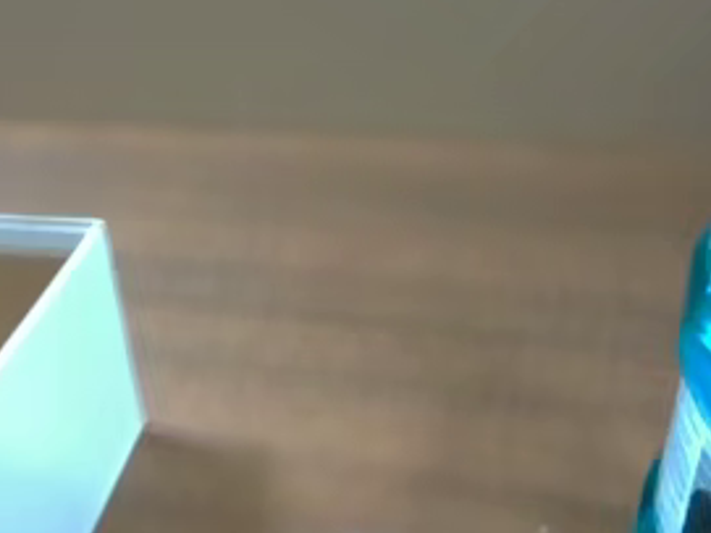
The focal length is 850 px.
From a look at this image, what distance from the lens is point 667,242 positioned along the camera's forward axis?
0.490 meters

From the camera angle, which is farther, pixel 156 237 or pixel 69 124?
pixel 69 124

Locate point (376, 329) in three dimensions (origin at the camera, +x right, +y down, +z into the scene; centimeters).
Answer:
(1.0, 3.1, 43.1)

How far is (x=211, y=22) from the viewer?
1.974ft

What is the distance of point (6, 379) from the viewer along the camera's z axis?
0.254 metres

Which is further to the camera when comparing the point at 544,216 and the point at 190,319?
the point at 544,216

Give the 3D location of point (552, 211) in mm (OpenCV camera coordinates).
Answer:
(119, -34, 528)

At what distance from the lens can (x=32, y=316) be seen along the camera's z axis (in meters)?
0.270

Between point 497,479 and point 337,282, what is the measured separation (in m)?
0.159

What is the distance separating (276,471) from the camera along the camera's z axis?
1.148ft

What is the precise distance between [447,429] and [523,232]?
17.4 cm

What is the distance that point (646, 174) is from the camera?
564 mm

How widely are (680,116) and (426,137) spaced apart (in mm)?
172

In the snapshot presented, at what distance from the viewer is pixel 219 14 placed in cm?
59.8

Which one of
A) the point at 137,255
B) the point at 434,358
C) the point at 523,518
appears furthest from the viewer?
the point at 137,255

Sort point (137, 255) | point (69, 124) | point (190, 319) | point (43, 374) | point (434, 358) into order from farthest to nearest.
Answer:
1. point (69, 124)
2. point (137, 255)
3. point (190, 319)
4. point (434, 358)
5. point (43, 374)

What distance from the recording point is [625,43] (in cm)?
56.1

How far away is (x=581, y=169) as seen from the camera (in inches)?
22.62

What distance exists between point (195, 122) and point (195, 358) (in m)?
0.285

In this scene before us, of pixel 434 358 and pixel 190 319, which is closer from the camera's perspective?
pixel 434 358

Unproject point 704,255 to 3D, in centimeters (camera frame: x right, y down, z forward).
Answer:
(9.2, -0.3, 23.1)

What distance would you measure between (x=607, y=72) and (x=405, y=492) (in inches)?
13.83

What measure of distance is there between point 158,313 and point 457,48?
0.922 ft
